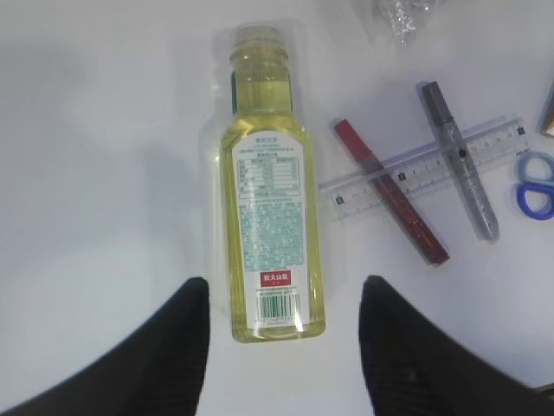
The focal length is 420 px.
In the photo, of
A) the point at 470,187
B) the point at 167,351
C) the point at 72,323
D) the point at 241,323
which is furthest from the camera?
the point at 470,187

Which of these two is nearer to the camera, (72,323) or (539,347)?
(72,323)

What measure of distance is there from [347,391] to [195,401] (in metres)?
0.239

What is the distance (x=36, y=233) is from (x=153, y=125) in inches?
4.41

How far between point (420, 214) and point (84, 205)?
24.9 cm

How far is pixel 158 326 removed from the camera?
0.090 metres

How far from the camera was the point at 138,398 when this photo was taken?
6.6 centimetres

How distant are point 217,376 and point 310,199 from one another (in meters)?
0.147

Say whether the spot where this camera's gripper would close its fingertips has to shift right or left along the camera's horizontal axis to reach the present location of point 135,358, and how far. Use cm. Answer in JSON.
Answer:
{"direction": "left", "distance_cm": 2.8}

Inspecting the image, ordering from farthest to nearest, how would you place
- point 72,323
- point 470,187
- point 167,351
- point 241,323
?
point 470,187 → point 72,323 → point 241,323 → point 167,351

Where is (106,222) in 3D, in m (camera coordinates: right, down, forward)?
(-0.124, 0.021, 0.309)

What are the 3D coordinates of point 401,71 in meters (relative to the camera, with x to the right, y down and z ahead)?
(0.097, -0.096, 0.337)

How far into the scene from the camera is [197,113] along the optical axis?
0.321 m

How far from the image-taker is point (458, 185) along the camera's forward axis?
32.9 centimetres

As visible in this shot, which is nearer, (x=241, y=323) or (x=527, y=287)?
(x=241, y=323)

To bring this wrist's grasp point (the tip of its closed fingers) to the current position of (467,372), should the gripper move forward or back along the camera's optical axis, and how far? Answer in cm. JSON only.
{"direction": "back", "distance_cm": 4.6}

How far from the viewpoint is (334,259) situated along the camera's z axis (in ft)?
1.048

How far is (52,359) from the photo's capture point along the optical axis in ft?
0.978

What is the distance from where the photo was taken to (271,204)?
0.841 feet

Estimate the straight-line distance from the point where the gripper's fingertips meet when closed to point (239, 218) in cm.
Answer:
14.0

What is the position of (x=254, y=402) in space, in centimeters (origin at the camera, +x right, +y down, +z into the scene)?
(-1.7, 14.9, 30.7)

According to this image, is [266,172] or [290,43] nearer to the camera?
[266,172]

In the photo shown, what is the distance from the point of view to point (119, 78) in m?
0.319

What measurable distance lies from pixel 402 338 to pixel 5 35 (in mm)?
352

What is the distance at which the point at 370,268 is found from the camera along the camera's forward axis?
0.321 meters

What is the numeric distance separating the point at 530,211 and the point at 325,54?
20.0 cm

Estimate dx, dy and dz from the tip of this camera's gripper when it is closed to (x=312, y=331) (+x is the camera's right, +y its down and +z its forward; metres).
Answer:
(0.018, 0.051, 0.135)
